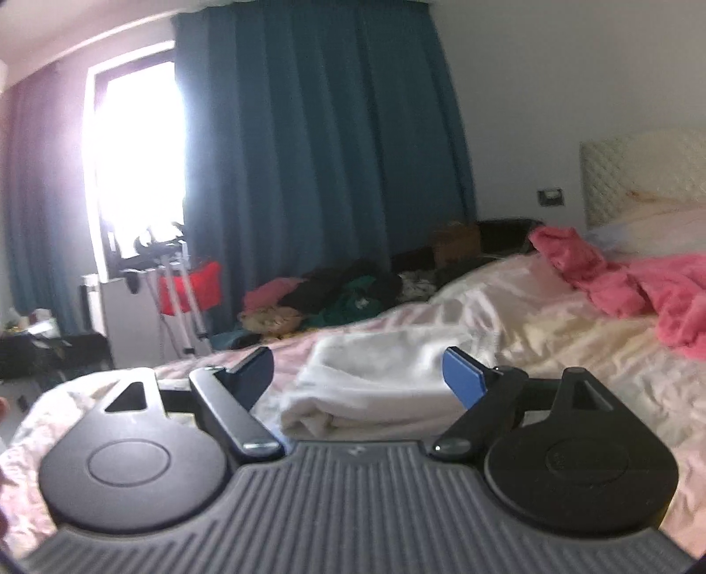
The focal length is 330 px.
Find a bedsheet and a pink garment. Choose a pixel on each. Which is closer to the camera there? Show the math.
Bedsheet: at (523, 317), depth ≈ 64.8 cm
Pink garment: at (268, 293), depth ≈ 154.7 cm
Comparison: 64.8 < 154.7
Closer: bedsheet
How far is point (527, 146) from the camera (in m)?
1.424
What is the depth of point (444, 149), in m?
1.854
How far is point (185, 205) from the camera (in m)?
1.605
